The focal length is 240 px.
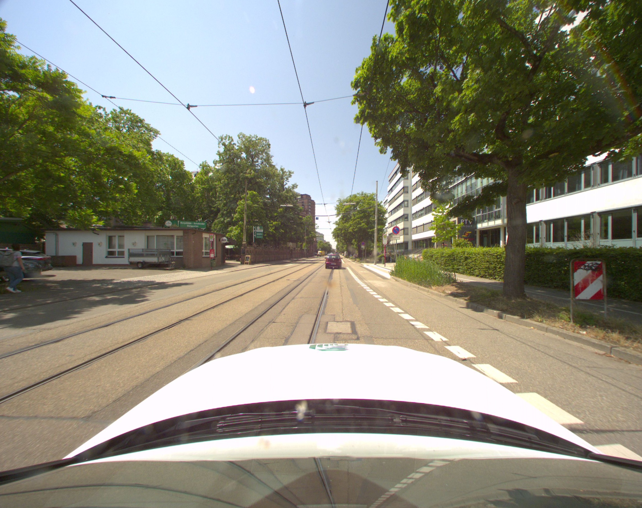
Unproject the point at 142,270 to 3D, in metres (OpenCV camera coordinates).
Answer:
(-13.49, 1.34, 17.67)

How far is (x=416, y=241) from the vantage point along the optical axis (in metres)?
53.1

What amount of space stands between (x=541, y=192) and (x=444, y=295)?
18.2 meters

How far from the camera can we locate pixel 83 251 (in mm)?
20781

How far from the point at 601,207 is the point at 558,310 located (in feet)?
52.5

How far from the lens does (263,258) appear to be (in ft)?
121

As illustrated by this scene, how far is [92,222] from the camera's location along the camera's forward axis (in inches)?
500

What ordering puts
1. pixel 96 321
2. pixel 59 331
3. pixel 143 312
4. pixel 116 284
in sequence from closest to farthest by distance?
pixel 59 331, pixel 96 321, pixel 143 312, pixel 116 284

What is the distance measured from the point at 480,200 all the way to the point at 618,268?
4.51 metres

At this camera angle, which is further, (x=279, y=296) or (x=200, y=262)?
(x=200, y=262)

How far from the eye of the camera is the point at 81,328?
16.0 feet

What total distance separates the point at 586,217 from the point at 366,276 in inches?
712

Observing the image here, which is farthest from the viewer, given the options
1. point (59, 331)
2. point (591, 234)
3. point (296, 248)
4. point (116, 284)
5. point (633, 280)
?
point (296, 248)

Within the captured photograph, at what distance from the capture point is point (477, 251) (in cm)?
1461

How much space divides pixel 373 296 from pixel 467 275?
1000 cm

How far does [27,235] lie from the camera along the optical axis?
20568 mm

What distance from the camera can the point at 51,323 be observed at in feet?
16.8

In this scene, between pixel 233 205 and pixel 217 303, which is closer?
pixel 217 303

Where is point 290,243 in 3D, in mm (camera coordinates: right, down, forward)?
(-10692, -2654, 72639)

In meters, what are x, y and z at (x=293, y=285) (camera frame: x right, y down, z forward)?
(-1.53, 1.53, 11.39)

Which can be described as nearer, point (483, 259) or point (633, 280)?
point (633, 280)

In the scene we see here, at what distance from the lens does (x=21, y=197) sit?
40.9 ft

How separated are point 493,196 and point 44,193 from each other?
66.6 feet
